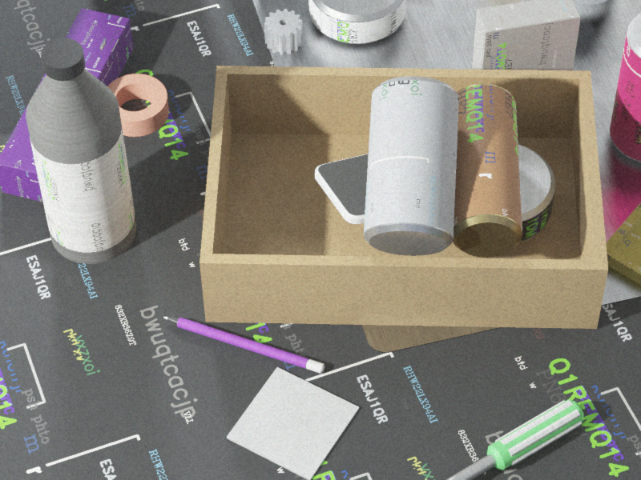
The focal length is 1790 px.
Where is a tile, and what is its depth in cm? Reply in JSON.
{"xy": [293, 423], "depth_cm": 132.1}
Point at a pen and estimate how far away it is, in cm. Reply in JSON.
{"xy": [247, 344], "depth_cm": 135.9}
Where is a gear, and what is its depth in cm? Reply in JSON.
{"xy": [283, 31], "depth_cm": 153.8}
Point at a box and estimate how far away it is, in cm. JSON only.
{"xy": [526, 36], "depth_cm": 146.6}
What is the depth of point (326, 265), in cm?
131.8
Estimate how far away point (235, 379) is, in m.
1.348
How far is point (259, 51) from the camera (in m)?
1.558
